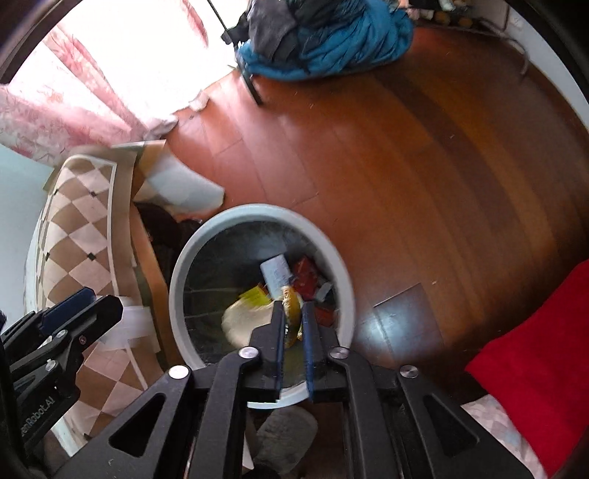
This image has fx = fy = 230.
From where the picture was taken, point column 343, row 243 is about 501 millimeters away.
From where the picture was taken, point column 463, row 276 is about 406 millimeters away.
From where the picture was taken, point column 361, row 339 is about 450 millimeters away.
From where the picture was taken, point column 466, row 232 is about 418 millimeters away.
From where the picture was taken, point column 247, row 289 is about 429 millimeters away.
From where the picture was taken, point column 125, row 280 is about 279 millimeters away.
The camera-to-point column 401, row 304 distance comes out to 440 millimeters.
